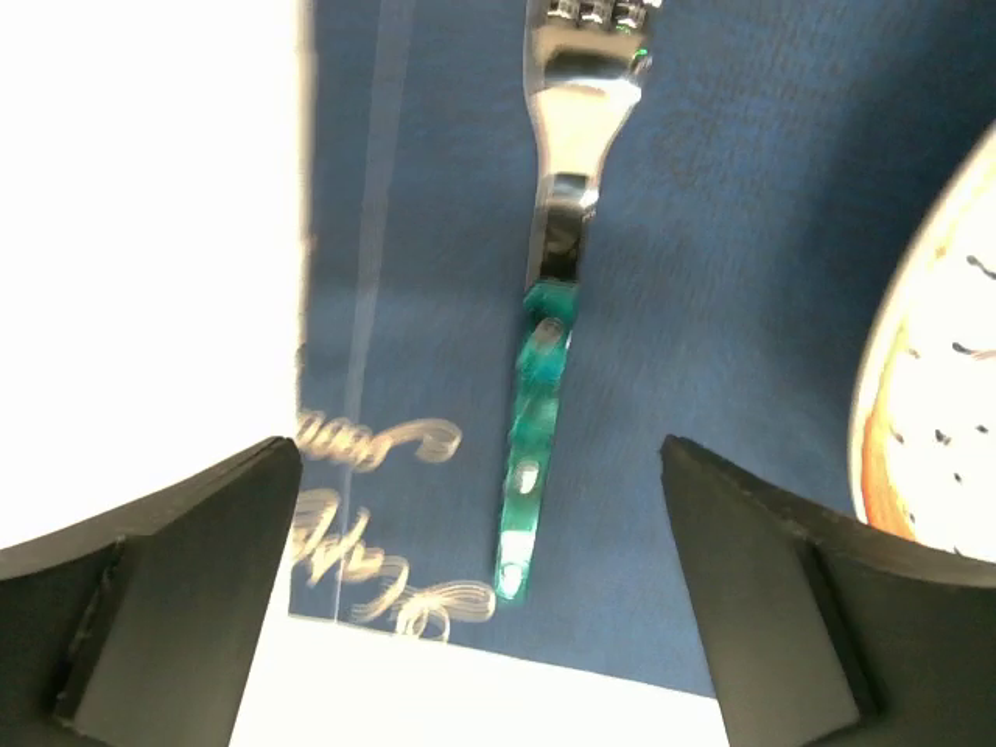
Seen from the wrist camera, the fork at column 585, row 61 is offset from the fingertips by one inch to the right.
